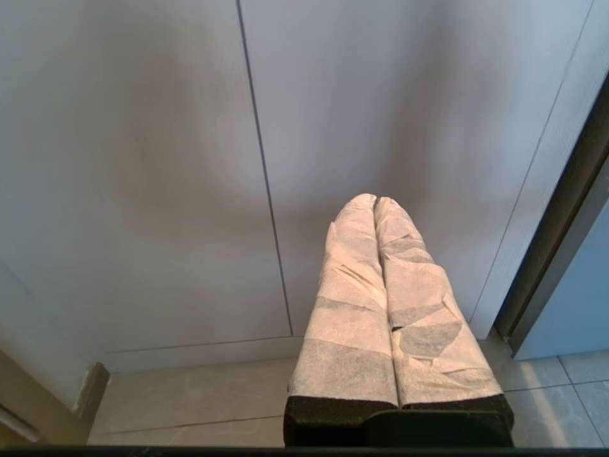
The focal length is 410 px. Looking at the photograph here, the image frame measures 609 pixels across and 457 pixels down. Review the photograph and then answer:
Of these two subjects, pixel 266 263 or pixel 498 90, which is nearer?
pixel 498 90

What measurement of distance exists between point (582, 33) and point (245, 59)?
458 millimetres

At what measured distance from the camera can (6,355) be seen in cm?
71.5

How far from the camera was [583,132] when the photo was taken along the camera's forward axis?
691mm

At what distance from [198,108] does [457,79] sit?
0.365 metres

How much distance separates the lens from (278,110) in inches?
23.54

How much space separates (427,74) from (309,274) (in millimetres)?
447

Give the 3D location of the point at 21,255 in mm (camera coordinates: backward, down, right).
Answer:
(-734, 45, -471)

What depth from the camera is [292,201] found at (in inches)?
28.25

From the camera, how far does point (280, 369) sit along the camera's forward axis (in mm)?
1066

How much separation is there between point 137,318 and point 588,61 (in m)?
0.924

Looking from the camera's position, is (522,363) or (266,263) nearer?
(266,263)

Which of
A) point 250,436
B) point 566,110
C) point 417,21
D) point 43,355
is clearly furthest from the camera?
point 250,436

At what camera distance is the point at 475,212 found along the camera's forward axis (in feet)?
2.521

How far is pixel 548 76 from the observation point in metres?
0.588

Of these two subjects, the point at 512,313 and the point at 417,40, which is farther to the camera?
the point at 512,313

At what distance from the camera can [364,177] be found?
0.693 meters

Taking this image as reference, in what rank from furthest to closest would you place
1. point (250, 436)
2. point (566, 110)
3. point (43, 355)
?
1. point (250, 436)
2. point (43, 355)
3. point (566, 110)

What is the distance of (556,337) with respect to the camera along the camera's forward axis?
38.10 inches

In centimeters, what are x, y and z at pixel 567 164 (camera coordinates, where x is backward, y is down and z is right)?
(-74.0, -11.9, 48.4)

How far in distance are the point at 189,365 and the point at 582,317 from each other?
934 mm

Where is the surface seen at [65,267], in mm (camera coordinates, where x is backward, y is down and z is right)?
(-767, 69, -420)

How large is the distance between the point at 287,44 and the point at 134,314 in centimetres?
62.8
